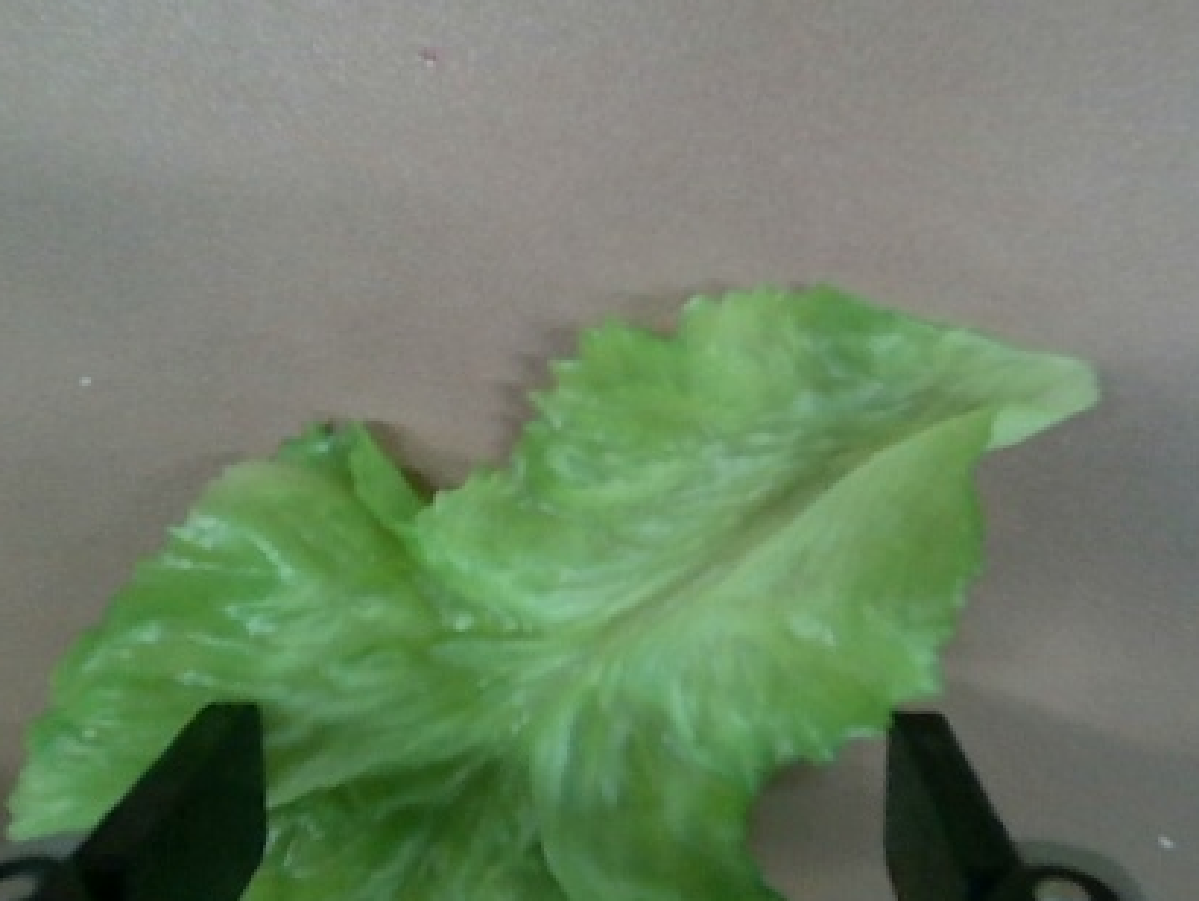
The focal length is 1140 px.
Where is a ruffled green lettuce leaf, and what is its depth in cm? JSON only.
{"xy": [530, 680], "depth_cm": 15.5}
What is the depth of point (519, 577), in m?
0.153
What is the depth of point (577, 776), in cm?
15.1
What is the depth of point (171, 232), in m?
0.163
